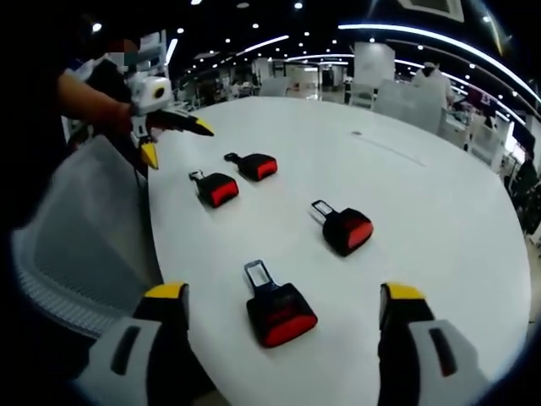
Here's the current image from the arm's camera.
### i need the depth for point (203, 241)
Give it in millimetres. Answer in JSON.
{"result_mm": 217}

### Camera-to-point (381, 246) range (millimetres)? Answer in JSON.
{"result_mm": 192}

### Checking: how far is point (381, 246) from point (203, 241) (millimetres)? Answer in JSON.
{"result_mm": 227}

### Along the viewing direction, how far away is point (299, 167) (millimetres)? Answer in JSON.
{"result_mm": 347}

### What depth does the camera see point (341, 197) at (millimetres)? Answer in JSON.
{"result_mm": 268}

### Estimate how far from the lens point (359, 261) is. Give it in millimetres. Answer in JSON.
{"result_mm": 180}

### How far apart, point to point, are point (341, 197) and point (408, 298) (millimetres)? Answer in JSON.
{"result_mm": 213}

